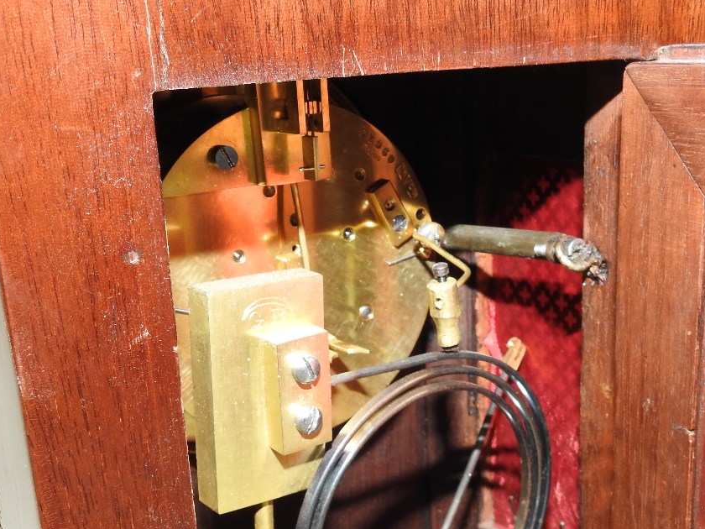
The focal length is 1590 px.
Where along the depth axis is the brass back plate, counting from the camera in millimeters? Answer: 471 mm
what's the real distance the wire near x=347, y=452 to the brass back plate near x=332, y=235
In millimeters, please. Answer: 83 mm
Determine whether point x=402, y=471 is positioned farther from the camera than the wire. Answer: yes
Guess how far point x=394, y=468 is from the lens. In millimeters, please. Answer: 550 mm
